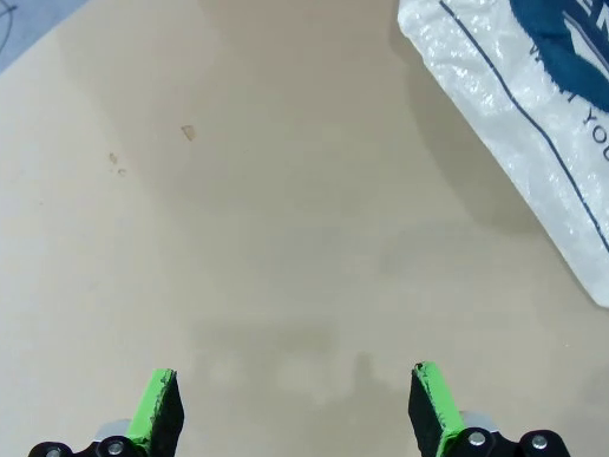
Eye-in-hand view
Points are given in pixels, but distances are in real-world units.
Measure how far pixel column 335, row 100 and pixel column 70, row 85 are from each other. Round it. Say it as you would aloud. Eight inches
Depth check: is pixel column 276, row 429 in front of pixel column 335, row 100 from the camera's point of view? Yes
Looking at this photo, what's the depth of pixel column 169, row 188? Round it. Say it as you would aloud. Eleven inches
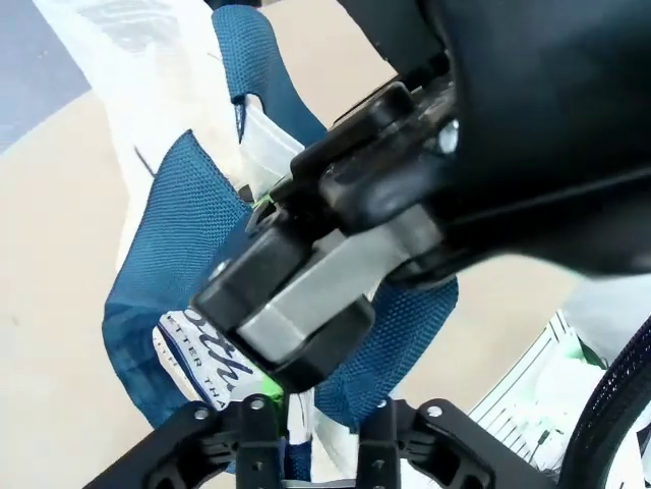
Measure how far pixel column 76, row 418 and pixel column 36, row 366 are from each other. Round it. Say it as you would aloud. Three inches
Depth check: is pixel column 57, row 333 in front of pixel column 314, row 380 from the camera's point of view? No
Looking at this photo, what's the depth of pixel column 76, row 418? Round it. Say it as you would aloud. Twelve inches
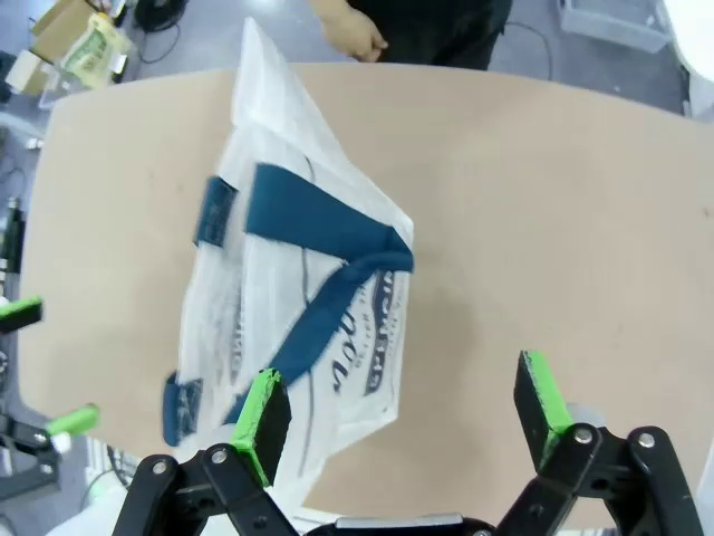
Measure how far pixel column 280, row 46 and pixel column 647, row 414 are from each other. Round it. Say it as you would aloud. Sixty-seven inches
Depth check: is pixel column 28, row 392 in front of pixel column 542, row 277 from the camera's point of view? No
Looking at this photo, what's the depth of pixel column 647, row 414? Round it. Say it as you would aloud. Seventeen inches
